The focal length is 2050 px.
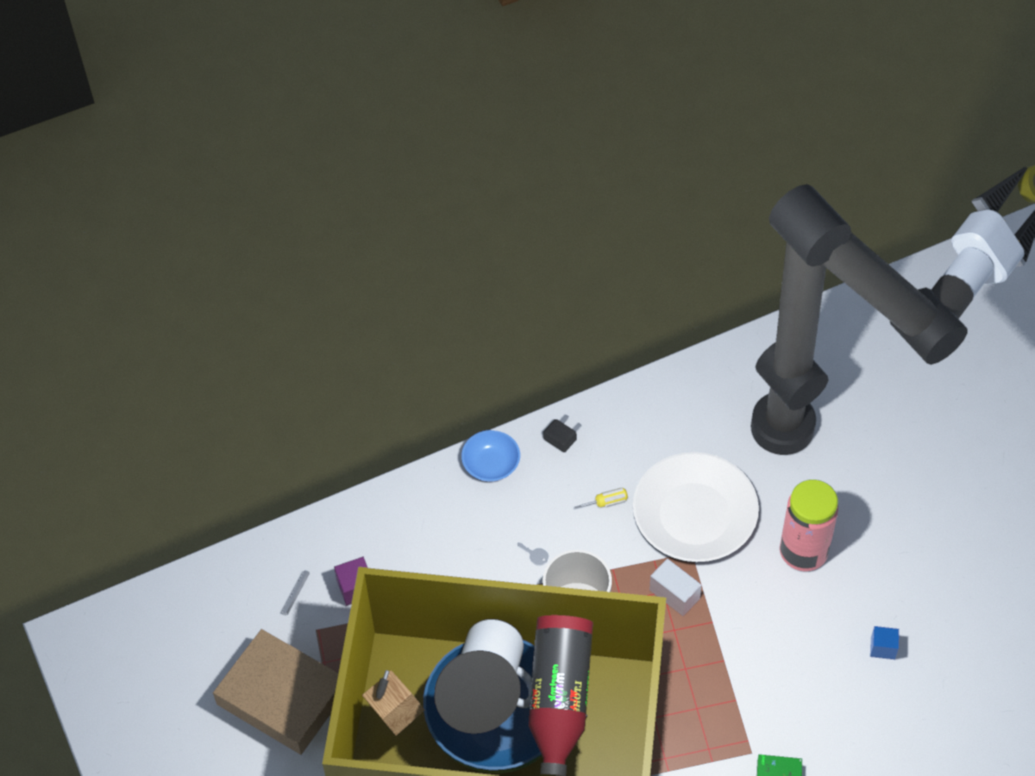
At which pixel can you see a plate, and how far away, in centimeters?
(695, 506), 275.7 centimeters

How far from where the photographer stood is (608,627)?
2.568 meters

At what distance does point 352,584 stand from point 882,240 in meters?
1.587

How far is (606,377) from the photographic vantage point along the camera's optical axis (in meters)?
3.705

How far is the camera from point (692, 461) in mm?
2777

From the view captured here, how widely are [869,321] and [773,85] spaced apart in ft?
4.115

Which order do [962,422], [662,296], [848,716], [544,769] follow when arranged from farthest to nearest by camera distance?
[662,296], [962,422], [848,716], [544,769]

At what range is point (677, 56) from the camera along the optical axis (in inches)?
161.97

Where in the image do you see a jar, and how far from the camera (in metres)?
(809, 525), 2.602 metres

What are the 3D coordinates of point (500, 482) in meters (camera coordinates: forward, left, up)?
(2.788, 0.023, -0.128)

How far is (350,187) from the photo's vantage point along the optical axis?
3.950 meters

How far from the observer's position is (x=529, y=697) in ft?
8.282

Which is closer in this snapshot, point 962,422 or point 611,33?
point 962,422

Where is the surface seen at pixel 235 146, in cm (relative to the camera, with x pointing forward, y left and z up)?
(401.1, 55.0, 47.3)

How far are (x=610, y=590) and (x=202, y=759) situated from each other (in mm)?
555

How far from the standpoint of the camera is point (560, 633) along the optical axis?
96.00 inches

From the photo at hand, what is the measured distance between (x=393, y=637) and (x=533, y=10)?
1887 mm

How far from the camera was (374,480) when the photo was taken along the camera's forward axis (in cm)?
279.4

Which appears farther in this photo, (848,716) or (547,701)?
(848,716)
